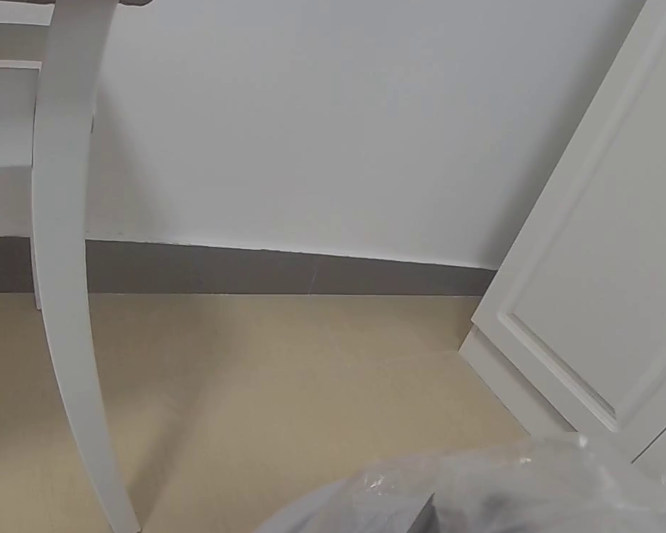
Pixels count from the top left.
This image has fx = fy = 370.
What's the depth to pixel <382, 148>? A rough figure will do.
660 mm
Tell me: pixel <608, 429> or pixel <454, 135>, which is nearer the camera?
pixel <608, 429>
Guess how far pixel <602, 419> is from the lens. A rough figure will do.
424 mm
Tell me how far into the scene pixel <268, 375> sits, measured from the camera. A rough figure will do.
561 mm
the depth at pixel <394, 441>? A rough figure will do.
500 mm
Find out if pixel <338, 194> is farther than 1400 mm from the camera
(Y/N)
N
